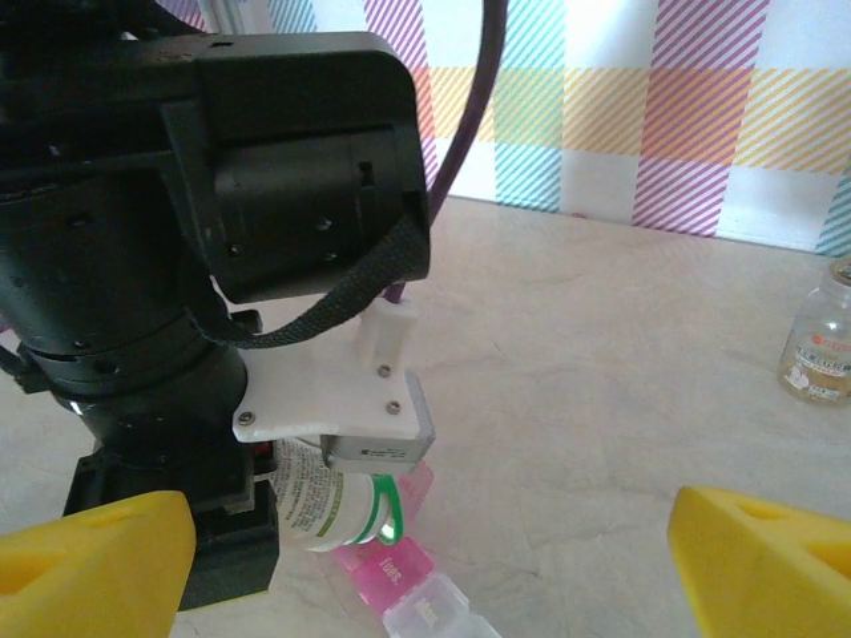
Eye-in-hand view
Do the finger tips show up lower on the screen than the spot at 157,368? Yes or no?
yes

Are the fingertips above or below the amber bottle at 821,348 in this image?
below

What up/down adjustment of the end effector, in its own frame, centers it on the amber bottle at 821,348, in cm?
down: 9.4 centimetres

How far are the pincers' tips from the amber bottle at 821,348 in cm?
approx. 36.1 centimetres

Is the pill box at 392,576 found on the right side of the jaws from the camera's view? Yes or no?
no

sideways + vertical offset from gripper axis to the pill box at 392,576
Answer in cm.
left: 1.6 centimetres, then down: 17.6 centimetres

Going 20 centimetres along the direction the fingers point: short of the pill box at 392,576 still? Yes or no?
no

